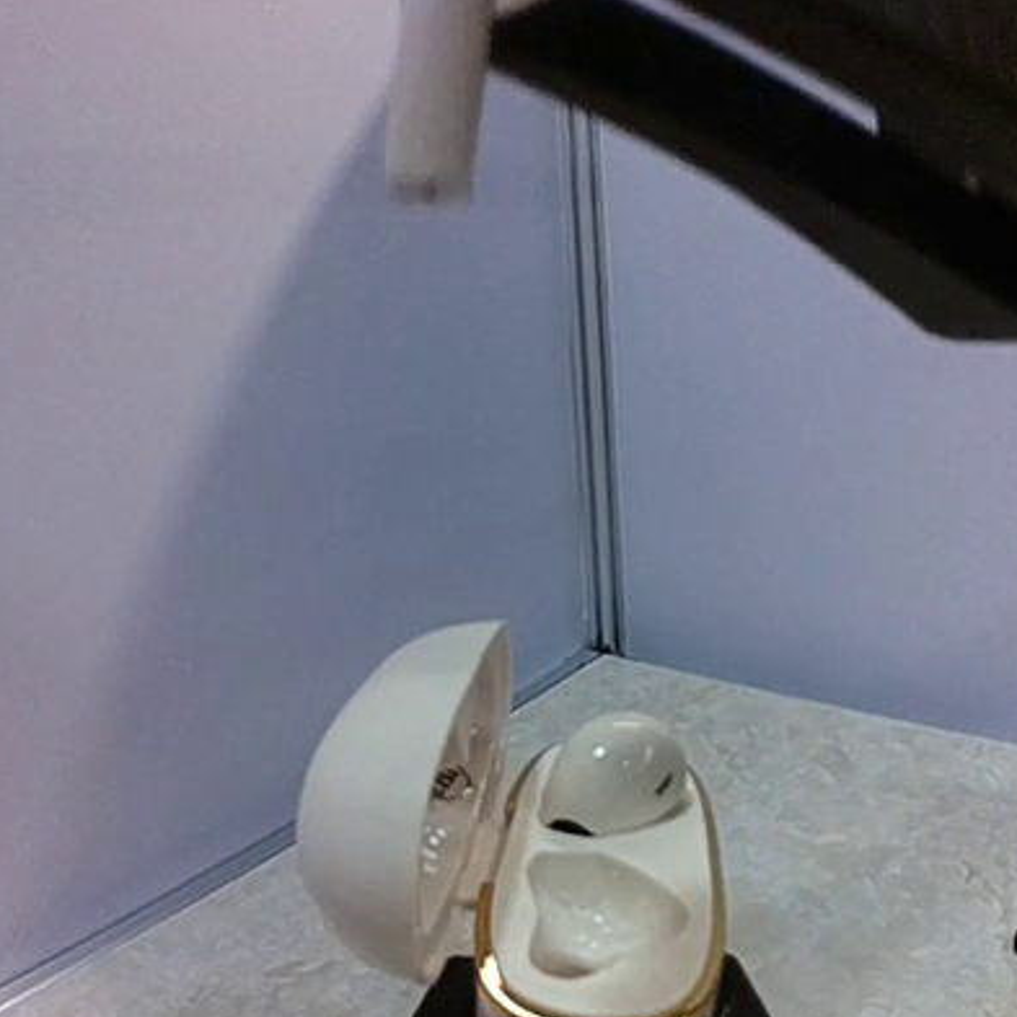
distance camera the white earbud at [619, 772]
Answer in inches. Tell me briefly.
Maybe 3.7 in.
distance camera the charging case at [596, 935]
Answer in inches. Tell me briefly.
Maybe 2.9 in.
Planning a pinch grasp on the white earbud at [619, 772]: how wide is it, in inches? Tell me briefly.
Looks like 0.6 in.
